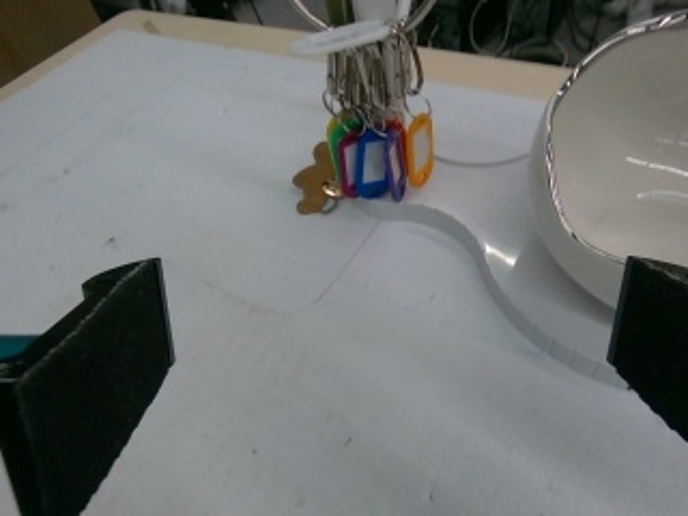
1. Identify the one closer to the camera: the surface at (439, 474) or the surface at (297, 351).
the surface at (439, 474)
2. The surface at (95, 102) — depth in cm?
46.3cm
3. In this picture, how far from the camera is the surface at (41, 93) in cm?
49.6cm
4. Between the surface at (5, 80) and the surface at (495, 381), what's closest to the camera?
the surface at (495, 381)
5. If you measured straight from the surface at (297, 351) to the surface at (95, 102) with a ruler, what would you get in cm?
37.3cm
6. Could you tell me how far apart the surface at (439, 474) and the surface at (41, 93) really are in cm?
54.3cm
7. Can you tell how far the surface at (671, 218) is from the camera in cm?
22.3cm
